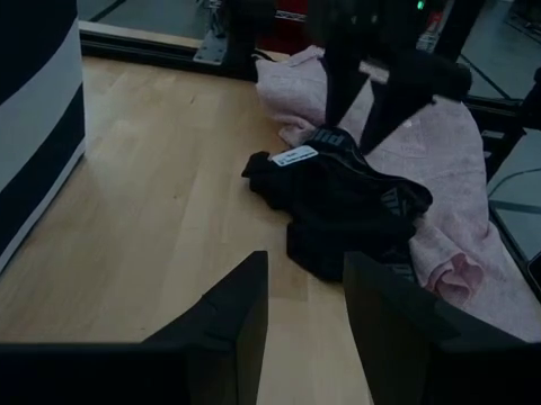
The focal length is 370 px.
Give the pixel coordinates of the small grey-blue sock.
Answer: No small grey-blue sock in view.
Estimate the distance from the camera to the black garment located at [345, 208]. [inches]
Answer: 14.6
